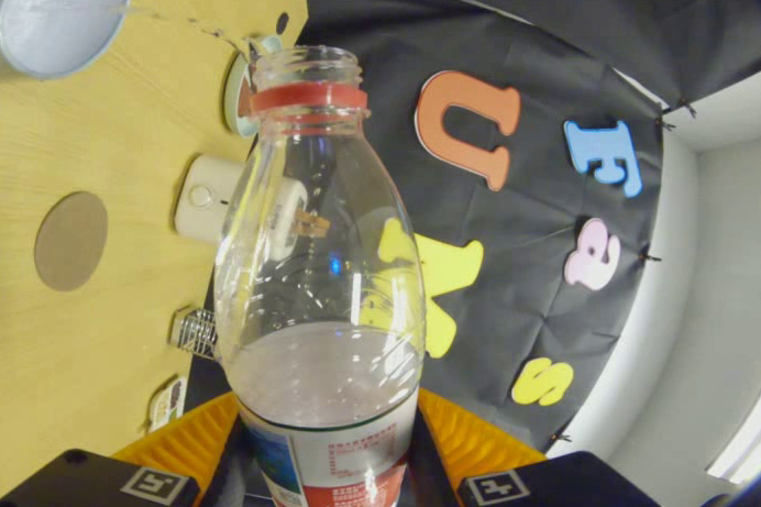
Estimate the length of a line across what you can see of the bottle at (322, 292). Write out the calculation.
Actual span ≈ 5.8 cm
Edge pixels: (214, 292), (423, 292)
Apparent span = 423 - 214 = 209 px
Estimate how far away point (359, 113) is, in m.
0.10
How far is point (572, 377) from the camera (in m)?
1.00
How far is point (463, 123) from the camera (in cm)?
84.6
